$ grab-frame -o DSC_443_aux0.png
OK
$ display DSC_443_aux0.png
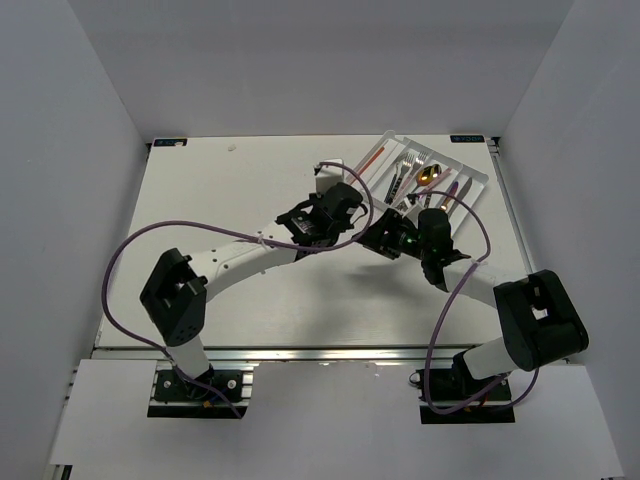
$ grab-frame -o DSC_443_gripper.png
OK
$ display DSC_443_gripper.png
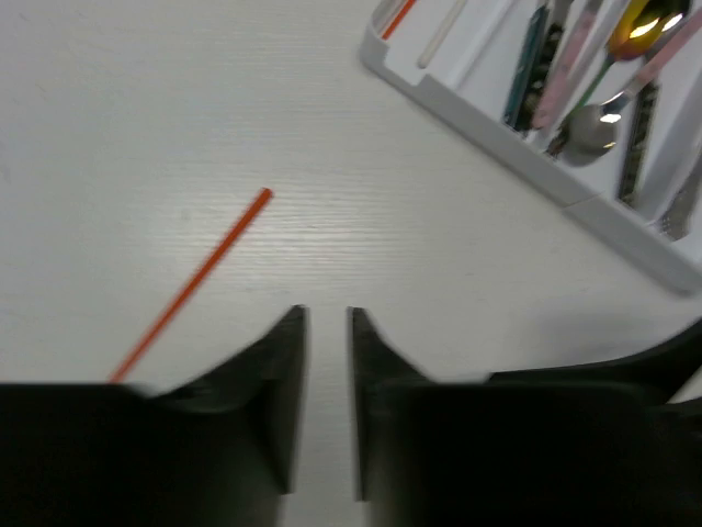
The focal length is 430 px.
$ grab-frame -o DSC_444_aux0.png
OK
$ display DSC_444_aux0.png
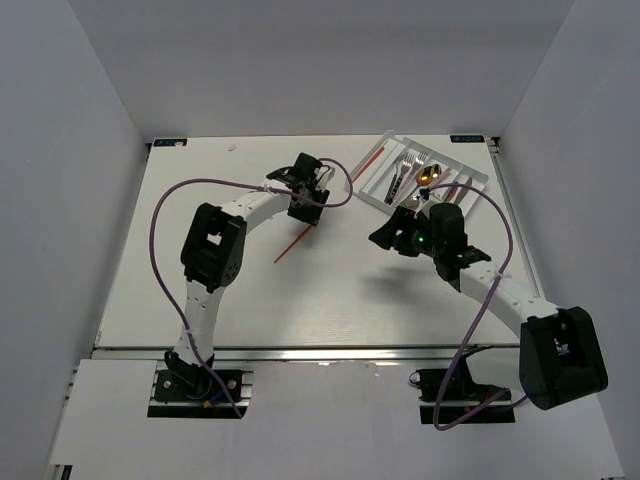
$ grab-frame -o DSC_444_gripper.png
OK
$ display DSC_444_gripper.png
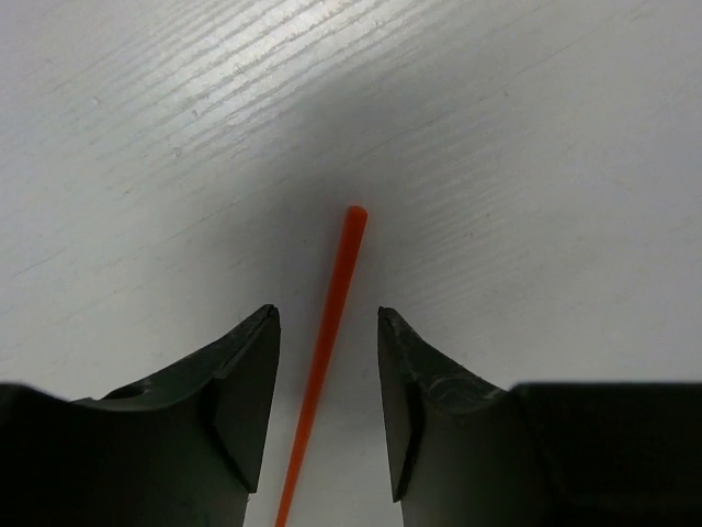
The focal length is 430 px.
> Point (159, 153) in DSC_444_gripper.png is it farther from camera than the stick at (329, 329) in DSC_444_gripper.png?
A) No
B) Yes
A
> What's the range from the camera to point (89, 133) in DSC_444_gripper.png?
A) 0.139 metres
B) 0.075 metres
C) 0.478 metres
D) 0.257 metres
A
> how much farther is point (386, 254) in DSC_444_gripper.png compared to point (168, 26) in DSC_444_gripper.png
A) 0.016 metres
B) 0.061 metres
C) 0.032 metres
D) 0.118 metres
C
